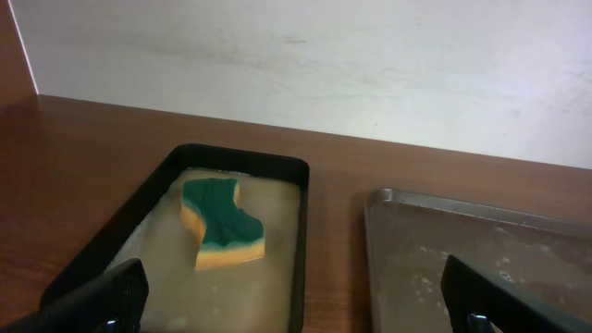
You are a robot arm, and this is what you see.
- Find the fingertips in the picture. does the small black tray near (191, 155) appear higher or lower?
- The small black tray near (191, 155) is higher in the picture.
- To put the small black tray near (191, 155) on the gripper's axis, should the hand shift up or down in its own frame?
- It's down in the gripper's frame.
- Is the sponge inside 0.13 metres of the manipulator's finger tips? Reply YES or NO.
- NO.
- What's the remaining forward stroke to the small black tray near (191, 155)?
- Approx. 0.320 metres.
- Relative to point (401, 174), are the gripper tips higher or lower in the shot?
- The gripper tips are lower in the shot.
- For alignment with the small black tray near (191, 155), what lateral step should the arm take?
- Close to 0.150 metres left.
